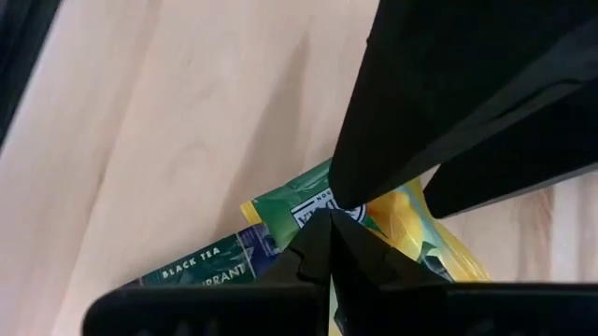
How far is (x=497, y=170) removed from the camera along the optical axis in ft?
0.30

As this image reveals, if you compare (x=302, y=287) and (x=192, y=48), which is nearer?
(x=302, y=287)

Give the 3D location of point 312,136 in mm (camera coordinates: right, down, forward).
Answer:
(3, -12, 114)

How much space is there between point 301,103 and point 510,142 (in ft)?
0.23

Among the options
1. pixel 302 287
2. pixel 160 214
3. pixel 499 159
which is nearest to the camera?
pixel 302 287

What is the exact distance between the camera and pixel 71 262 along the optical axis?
0.359ft

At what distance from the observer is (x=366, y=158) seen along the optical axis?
63 mm

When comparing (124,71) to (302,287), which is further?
(124,71)

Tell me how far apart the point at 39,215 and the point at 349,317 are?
0.12 meters

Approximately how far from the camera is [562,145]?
8.1 centimetres

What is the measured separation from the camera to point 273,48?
0.400 ft

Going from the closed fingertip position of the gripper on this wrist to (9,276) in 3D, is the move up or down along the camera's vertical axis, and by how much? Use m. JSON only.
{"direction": "down", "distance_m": 0.021}

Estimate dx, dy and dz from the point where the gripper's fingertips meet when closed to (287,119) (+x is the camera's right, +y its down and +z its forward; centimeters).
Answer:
(-1.7, -3.7, 0.7)

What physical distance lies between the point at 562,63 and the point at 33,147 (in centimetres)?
16.2

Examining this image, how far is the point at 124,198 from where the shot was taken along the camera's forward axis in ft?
0.37

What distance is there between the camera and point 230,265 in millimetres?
105

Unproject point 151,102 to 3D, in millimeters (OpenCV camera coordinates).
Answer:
(-61, -27, 120)

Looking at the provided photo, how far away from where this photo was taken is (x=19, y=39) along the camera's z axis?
0.427ft

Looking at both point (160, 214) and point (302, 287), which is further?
point (160, 214)

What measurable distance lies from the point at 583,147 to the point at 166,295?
100 millimetres

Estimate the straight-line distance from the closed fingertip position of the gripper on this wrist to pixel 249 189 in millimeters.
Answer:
33

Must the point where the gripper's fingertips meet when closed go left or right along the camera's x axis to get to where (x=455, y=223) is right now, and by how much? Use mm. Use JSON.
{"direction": "right", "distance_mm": 42}

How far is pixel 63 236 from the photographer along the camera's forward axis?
0.11 m

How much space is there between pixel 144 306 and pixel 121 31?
0.438 feet

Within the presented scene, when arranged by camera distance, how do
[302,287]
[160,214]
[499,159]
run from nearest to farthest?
[302,287], [499,159], [160,214]

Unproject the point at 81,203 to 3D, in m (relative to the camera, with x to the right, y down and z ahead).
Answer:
(-0.084, 0.013, 0.114)

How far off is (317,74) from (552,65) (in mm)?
92
